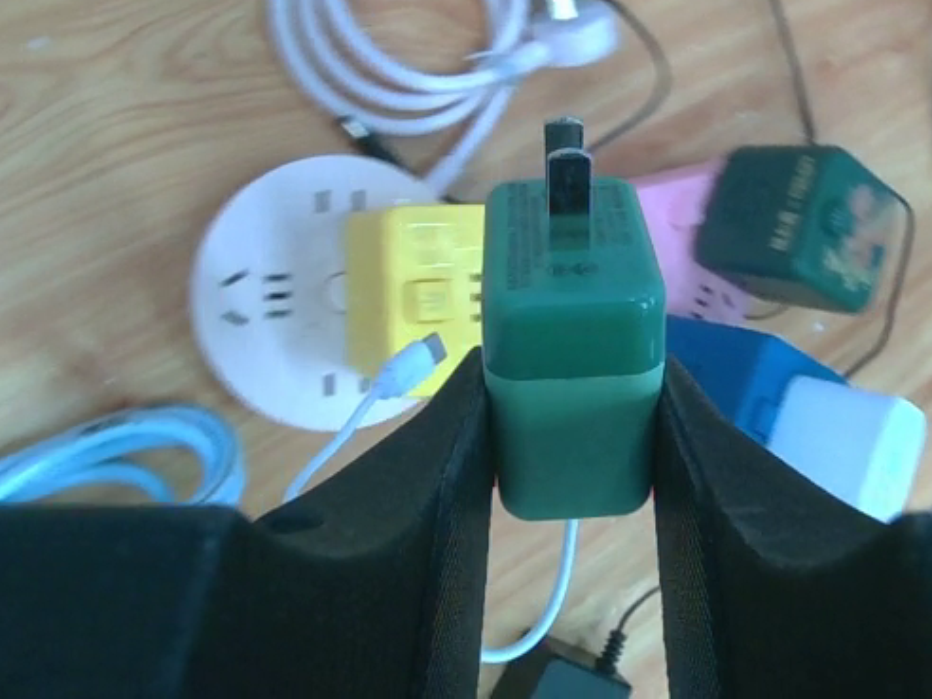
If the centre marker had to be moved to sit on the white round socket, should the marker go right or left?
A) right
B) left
B)
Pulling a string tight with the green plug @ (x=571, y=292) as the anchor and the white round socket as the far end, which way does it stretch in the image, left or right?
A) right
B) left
B)
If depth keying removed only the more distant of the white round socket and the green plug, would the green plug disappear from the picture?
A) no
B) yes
A)
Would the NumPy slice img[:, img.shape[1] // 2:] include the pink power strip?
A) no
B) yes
B)
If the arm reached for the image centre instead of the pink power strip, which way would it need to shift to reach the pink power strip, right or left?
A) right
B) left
A)
